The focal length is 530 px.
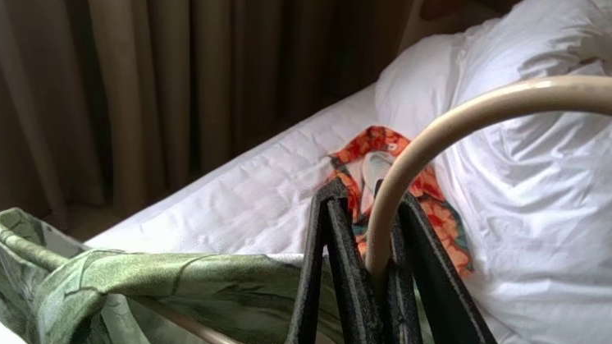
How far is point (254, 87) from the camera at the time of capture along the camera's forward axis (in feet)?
6.82

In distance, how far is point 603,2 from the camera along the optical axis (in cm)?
104.6

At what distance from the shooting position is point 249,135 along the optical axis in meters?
2.16

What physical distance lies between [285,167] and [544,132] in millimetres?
555

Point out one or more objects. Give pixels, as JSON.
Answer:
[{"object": "curved hook", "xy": [577, 94]}, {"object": "shirt", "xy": [126, 314]}, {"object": "orange patterned garment", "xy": [443, 224]}]

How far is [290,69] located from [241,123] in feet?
0.96

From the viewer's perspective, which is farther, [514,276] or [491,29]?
[491,29]

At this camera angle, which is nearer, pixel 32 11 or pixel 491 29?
pixel 491 29

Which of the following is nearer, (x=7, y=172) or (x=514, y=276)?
(x=514, y=276)

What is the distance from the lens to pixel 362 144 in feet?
4.08

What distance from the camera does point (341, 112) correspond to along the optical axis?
4.651 feet

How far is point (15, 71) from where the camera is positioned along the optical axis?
64.55 inches

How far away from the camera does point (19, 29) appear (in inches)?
63.48

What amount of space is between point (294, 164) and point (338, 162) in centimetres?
10.2

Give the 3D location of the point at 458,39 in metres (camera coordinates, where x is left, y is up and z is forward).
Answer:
(-0.363, 0.313, 1.283)

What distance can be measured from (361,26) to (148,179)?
103.1cm

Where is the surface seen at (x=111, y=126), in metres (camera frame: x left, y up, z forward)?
(0.647, 0.148, 1.816)

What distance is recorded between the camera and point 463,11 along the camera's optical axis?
1.65 metres
